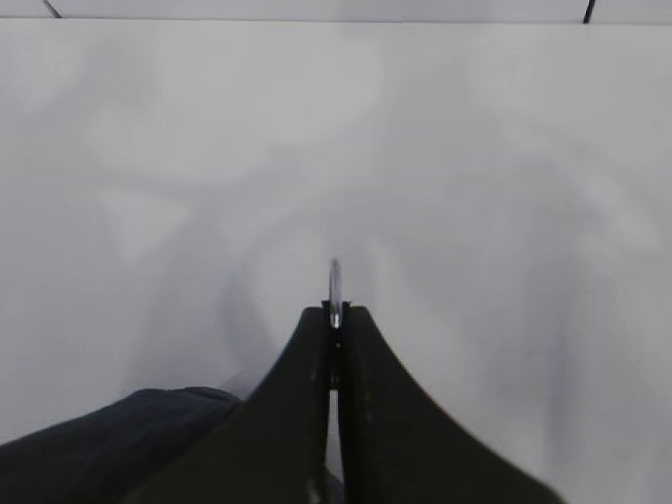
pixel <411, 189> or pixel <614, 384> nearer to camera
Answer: pixel <614, 384>
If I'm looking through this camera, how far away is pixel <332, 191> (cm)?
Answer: 29.7
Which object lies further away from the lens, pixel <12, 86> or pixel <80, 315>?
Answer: pixel <12, 86>
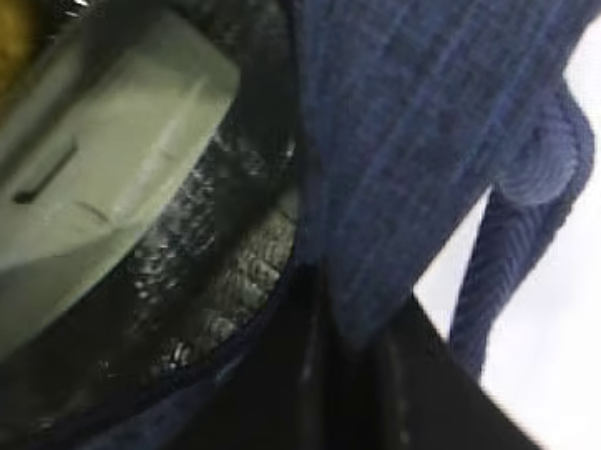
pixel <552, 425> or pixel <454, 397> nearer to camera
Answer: pixel <454, 397>
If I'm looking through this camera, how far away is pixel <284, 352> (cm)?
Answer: 9.2
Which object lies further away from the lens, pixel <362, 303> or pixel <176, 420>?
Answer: pixel <176, 420>
